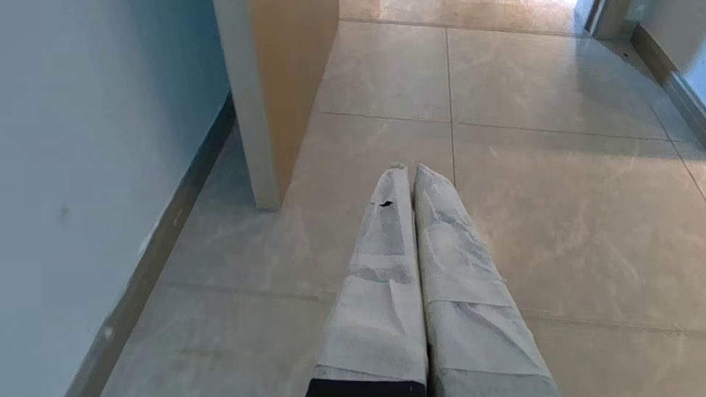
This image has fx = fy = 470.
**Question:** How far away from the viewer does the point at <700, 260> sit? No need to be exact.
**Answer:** 1.00 meters

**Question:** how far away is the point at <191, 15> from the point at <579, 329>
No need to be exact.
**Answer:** 1.05 meters

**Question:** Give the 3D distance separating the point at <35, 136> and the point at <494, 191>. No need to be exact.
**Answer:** 0.93 meters

